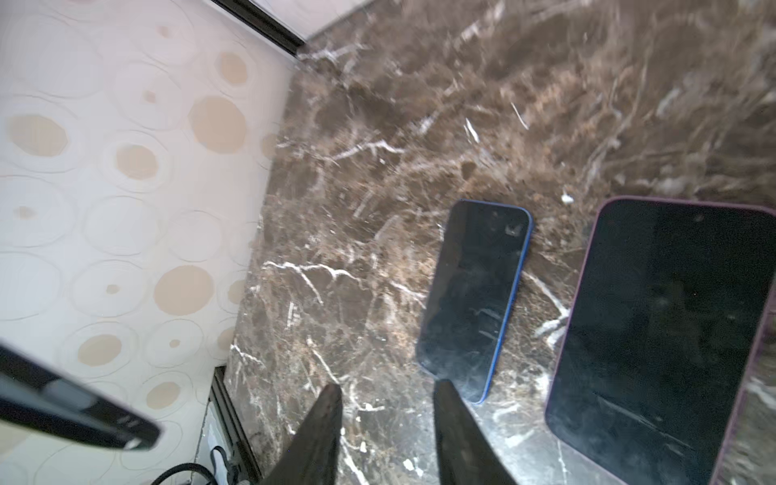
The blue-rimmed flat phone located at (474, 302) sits 0.145 meters from the gripper's fingertips.
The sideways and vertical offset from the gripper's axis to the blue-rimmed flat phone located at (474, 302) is 0.072 meters right and 0.053 meters down.
